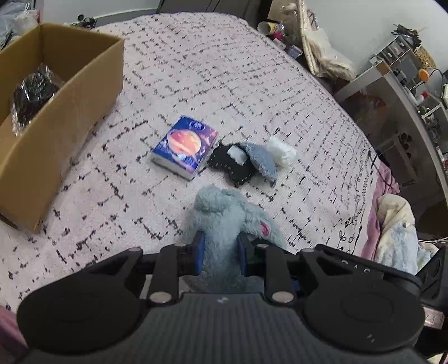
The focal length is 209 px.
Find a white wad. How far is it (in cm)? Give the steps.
Location: (281, 150)
Endpoints: (265, 145), (293, 161)
Apparent span = √((293 − 265)² + (161 − 145)²) = 32 px
Real span ≈ 4.4 cm
Depth = focal length × real span ÷ apparent span = 209 × 4.4 ÷ 32 = 28.7 cm
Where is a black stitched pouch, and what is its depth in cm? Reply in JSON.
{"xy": [232, 166], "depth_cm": 24.3}
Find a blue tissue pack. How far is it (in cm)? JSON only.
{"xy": [187, 146], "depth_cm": 22.8}
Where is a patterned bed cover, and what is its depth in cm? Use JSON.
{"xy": [224, 70], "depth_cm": 34.8}
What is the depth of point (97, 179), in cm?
19.2
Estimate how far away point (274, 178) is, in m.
0.247
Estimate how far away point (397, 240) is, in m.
0.312
